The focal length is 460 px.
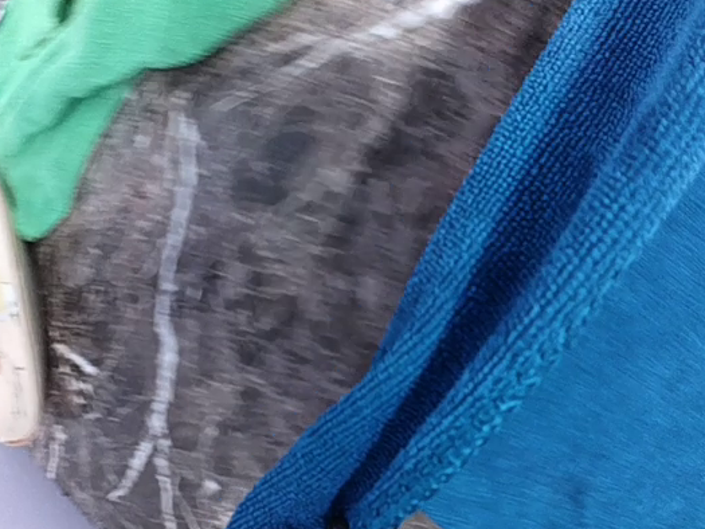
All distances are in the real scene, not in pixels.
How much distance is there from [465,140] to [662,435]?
0.372ft

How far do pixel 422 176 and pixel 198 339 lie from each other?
0.369 feet

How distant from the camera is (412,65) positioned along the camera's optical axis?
137 mm

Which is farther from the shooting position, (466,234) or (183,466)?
(183,466)

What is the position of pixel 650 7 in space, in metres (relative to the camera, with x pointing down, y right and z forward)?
(-0.074, 0.085, 0.098)

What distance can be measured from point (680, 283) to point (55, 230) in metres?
0.28

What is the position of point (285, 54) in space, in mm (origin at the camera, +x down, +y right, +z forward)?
(-76, -24, 153)

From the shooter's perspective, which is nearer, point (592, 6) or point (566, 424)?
point (592, 6)

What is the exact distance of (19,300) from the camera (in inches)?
8.04

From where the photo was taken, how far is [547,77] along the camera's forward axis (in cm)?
11.1

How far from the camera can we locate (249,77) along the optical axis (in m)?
0.16

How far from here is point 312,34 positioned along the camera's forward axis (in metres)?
0.15

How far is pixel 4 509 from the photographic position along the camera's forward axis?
25.8 cm

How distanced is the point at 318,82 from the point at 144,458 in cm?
20.1

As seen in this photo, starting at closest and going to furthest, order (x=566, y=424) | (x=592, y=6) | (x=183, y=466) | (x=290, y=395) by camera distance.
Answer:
(x=592, y=6) < (x=566, y=424) < (x=290, y=395) < (x=183, y=466)

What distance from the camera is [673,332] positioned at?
0.11 metres

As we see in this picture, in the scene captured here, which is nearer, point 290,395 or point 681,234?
point 681,234

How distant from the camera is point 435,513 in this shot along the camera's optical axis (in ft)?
0.48

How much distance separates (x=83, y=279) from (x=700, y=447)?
276 mm

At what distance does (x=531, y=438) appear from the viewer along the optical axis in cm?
13.1

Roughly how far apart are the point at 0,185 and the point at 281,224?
0.586 ft

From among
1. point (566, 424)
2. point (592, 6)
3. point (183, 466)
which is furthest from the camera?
point (183, 466)

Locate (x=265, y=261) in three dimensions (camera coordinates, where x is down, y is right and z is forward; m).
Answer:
(-0.001, -0.032, 0.166)
